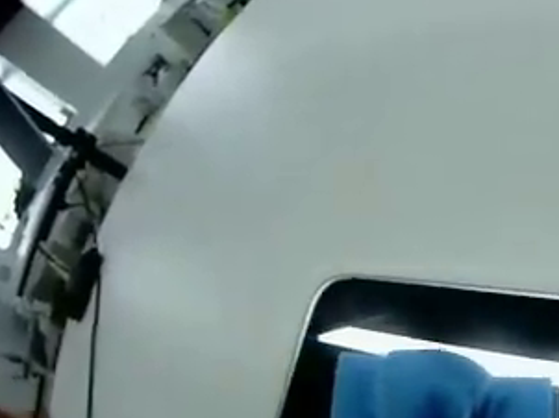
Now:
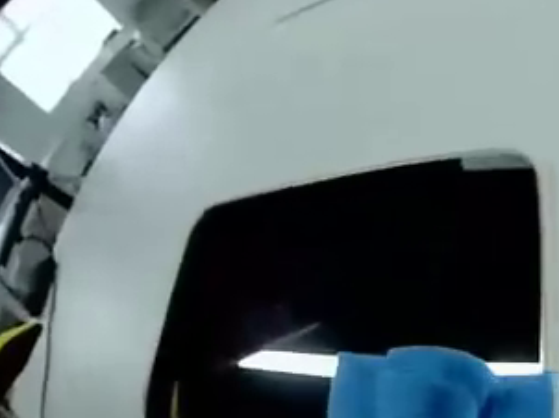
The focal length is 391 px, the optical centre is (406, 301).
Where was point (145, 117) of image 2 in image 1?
[214, 78]
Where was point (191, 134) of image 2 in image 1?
[283, 125]
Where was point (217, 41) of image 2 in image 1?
[305, 1]
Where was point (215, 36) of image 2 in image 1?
out of view
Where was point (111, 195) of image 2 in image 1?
[170, 186]
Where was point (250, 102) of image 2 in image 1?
[379, 96]
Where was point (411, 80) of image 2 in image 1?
out of view
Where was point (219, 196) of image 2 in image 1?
[347, 252]
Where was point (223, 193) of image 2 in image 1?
[354, 247]
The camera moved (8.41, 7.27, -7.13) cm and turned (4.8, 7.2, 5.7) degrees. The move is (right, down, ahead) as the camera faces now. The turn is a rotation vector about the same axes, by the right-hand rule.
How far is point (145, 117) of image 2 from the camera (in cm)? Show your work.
Match in image 1: (214, 78)
Lens distortion: too large to triangulate
Estimated depth ≈ 46.9 cm
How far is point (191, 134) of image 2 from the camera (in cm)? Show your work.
Match in image 1: (283, 125)
Lens distortion: too large to triangulate
Estimated depth ≈ 33.5 cm
